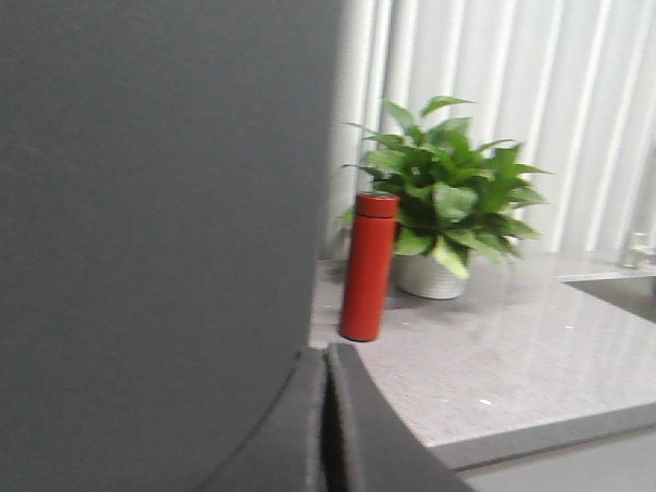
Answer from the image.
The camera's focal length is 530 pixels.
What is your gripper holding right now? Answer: Nothing that can be seen.
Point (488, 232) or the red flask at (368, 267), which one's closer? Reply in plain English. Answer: Between point (488, 232) and the red flask at (368, 267), the nearer to the camera turns out to be the red flask at (368, 267).
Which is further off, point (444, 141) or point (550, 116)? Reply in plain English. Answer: Between point (444, 141) and point (550, 116), the greater distance from the camera belongs to point (550, 116).
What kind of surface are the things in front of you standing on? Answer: They are standing on a light grey, speckled countertop.
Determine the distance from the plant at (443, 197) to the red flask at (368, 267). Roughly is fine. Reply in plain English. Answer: As the crow flies, the plant at (443, 197) to the red flask at (368, 267) is 193 millimetres.
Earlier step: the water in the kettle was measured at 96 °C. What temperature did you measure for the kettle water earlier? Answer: 96 °C
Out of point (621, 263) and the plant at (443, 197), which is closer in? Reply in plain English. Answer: Of point (621, 263) and the plant at (443, 197), the lower depth value goes to the plant at (443, 197).
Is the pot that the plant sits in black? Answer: No, the pot is white.
